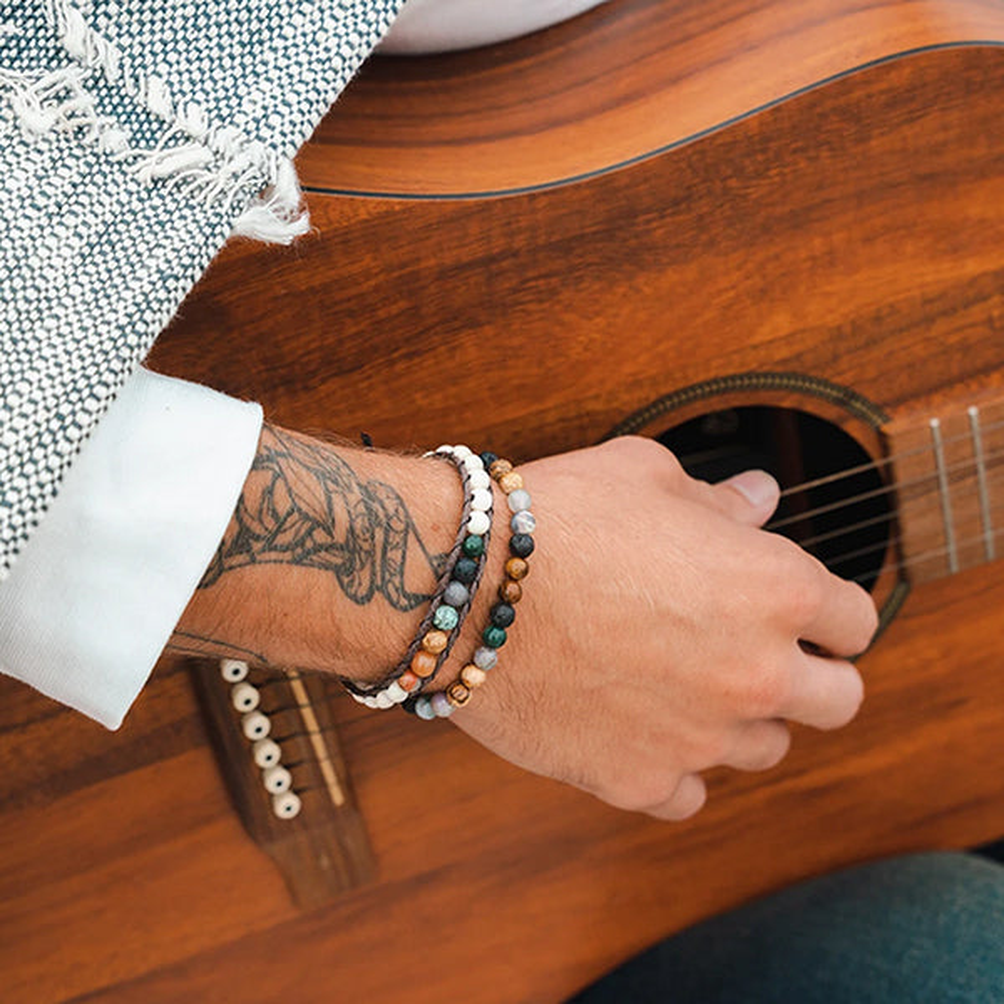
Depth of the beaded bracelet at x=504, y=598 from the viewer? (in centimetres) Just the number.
50.3
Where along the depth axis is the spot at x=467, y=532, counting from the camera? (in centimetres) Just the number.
49.3
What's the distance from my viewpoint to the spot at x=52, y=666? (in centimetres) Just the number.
45.5
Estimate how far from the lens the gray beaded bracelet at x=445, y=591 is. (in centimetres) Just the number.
49.0
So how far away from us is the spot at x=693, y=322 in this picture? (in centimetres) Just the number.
59.3
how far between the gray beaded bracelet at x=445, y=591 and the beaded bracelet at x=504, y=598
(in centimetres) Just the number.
2.1
